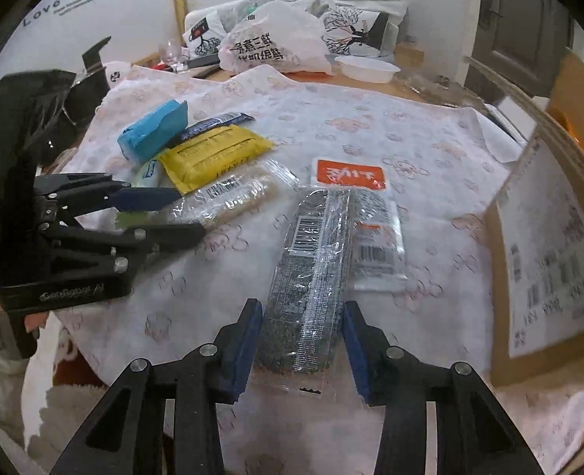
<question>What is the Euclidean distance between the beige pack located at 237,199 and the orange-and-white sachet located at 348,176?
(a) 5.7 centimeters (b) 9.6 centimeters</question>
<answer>b</answer>
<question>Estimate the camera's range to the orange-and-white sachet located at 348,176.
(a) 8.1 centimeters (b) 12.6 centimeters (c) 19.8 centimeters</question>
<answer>c</answer>
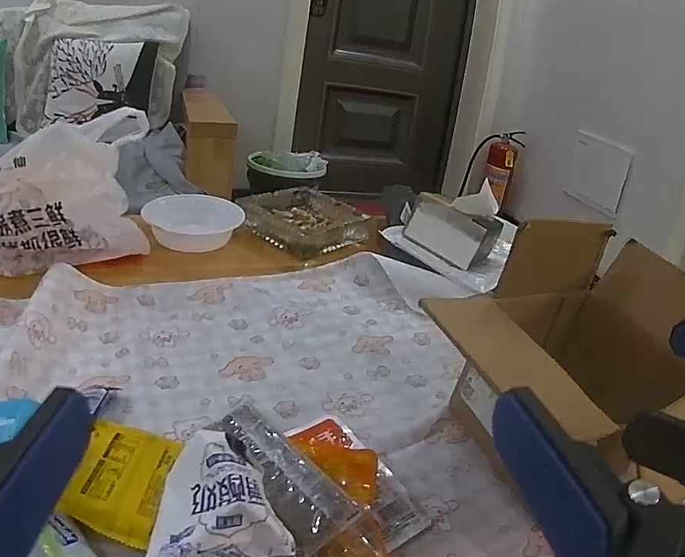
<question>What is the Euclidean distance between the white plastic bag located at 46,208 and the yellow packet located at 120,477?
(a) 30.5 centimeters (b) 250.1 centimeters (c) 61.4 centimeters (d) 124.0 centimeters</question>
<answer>a</answer>
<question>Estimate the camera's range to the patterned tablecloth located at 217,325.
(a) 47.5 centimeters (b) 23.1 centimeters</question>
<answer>a</answer>
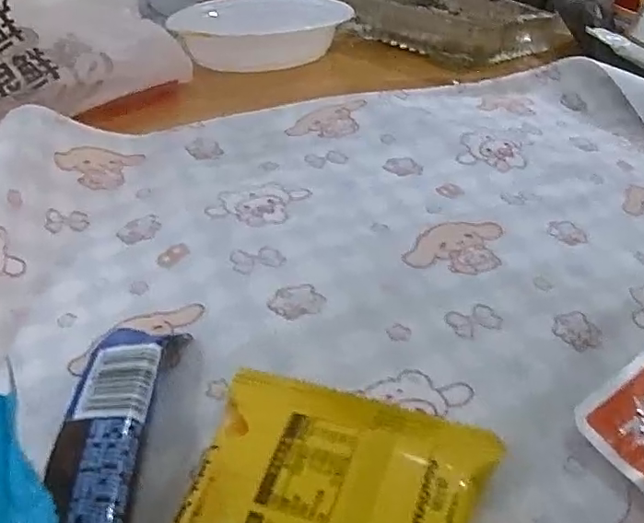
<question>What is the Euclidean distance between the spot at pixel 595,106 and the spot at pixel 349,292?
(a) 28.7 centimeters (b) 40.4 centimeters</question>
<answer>a</answer>
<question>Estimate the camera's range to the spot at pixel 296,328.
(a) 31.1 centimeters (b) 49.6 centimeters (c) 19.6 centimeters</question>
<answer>c</answer>
